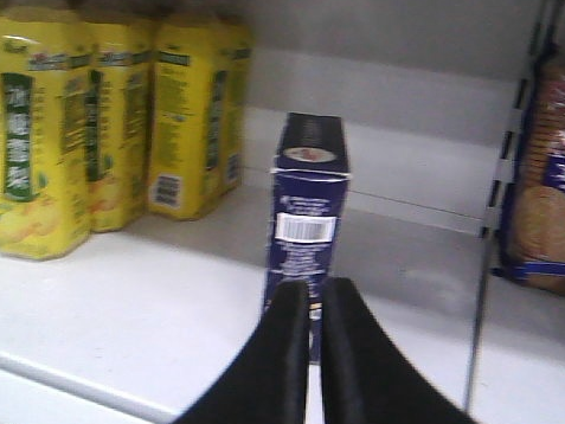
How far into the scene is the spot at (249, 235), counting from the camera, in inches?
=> About 20.6 inches.
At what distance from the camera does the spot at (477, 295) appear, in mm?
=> About 460 millimeters.
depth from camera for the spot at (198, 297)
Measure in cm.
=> About 42.3 centimeters.
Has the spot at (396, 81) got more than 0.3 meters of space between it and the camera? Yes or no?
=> Yes.
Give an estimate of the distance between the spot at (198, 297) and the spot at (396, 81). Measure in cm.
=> About 28.1 centimeters.
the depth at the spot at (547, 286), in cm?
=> About 45.9 centimeters.
